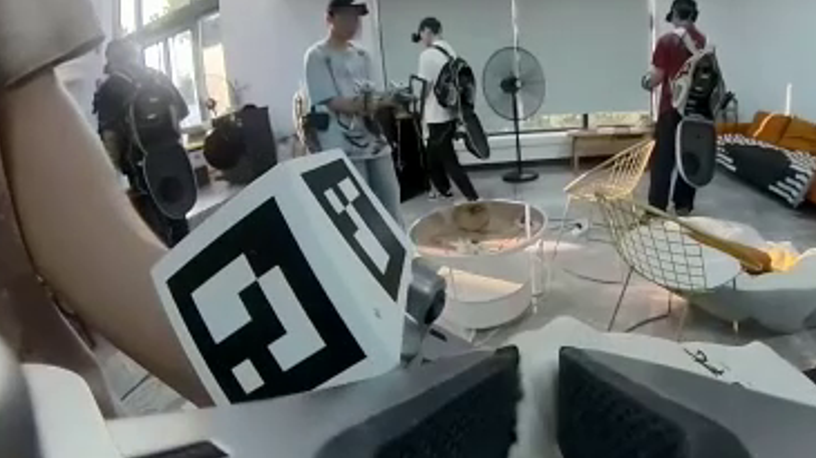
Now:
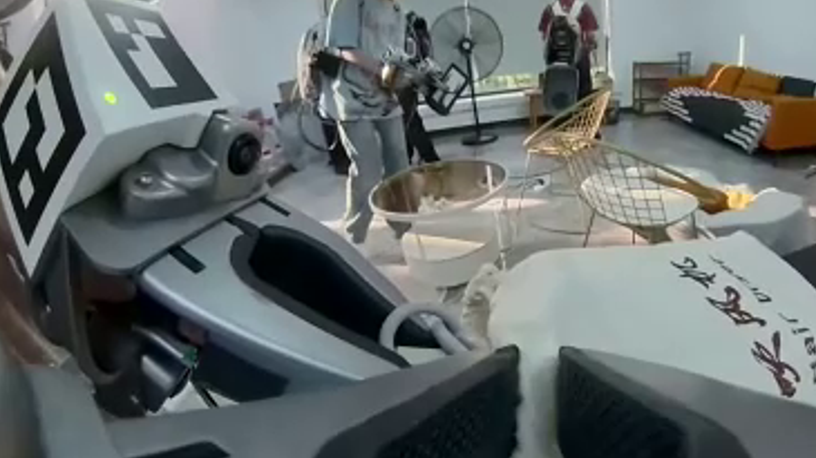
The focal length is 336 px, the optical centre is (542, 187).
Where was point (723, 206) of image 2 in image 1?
[765, 268]
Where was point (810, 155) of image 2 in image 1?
out of view
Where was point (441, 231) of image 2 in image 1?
[474, 269]
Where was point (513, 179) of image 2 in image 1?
[551, 222]
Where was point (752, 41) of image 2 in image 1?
[799, 90]
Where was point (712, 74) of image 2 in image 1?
[757, 122]
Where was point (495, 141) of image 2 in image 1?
[535, 180]
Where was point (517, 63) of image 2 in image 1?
[561, 104]
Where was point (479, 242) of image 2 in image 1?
[512, 285]
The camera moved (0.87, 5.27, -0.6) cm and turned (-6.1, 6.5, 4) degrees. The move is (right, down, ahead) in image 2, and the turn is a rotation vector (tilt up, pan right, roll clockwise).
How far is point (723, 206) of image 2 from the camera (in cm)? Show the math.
Match in image 1: (765, 268)
Lens distortion: too large to triangulate
Depth by eye ~ 131.5 cm
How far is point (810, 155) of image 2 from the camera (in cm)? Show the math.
Match in image 1: out of view, so can't triangulate
Depth by eye ~ 244.7 cm
